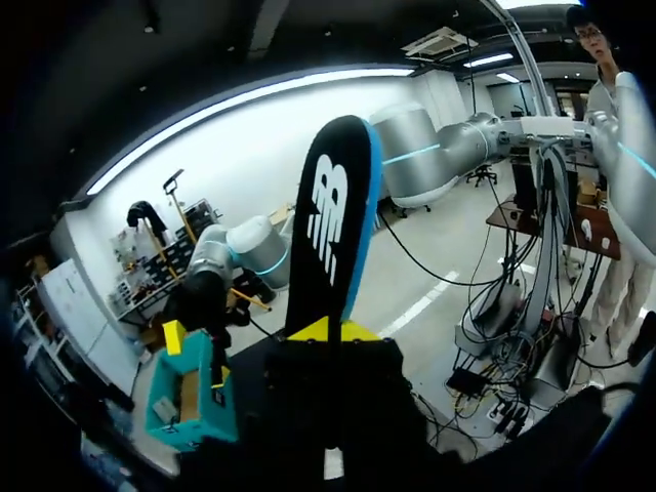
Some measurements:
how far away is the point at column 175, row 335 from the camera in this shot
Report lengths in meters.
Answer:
I'd say 0.177 m.
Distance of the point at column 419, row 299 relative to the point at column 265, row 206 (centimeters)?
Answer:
About 243.9 cm, straight-line.
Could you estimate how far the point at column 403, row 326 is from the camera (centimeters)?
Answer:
Its depth is about 147.0 cm.
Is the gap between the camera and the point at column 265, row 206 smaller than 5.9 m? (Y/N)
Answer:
Y.
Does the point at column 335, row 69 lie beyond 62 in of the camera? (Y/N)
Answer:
Y.
